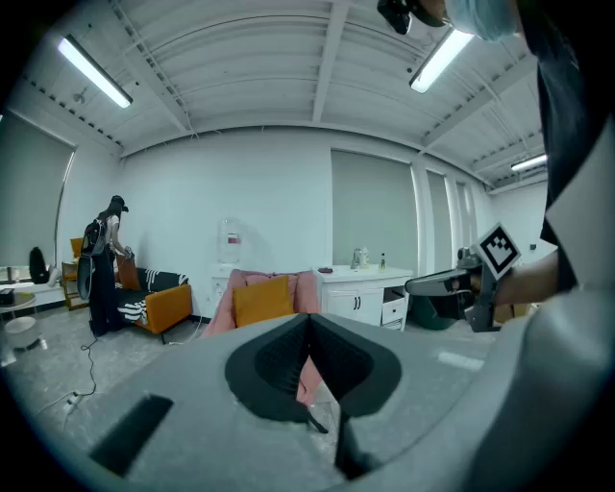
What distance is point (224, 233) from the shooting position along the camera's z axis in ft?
4.398

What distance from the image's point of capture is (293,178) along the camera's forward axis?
1769mm

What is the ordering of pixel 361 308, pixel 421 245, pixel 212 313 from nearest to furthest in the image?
pixel 361 308, pixel 212 313, pixel 421 245

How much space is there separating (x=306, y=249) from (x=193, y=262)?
147.9cm

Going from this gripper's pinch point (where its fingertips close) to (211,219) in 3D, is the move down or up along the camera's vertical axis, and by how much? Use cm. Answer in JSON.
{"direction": "up", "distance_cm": 35.0}

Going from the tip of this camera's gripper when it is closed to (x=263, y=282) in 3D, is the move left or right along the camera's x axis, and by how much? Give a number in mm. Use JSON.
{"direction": "left", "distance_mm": 291}

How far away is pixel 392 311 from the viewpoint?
1285 mm

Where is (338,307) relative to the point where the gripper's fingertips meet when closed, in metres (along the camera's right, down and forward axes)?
(0.283, 0.552, 1.151)

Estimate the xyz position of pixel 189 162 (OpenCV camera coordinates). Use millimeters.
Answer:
(-1750, -1194, 1650)

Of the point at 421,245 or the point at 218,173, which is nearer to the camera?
the point at 218,173

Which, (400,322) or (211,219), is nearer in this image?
(400,322)

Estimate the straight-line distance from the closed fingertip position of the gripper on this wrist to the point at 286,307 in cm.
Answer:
77.8

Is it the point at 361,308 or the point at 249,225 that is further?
the point at 249,225

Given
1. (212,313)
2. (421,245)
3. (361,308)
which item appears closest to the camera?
(361,308)

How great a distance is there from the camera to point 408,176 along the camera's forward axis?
6.933ft

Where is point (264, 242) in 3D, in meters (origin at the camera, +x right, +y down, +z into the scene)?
(-0.505, -0.002, 1.686)

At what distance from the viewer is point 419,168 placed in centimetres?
200.6

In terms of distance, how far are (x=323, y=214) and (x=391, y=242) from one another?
1122mm

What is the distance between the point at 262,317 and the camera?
2.421 feet

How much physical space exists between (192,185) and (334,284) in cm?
222.2

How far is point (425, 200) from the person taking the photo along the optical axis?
1971 millimetres

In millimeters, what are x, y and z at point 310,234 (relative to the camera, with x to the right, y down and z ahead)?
(43, -95, 1742)

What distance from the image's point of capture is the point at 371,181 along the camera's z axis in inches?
78.97

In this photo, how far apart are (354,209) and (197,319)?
2638 millimetres

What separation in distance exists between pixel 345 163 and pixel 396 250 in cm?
150.6

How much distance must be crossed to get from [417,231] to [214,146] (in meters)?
3.429

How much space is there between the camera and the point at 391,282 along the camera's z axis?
4.280 feet
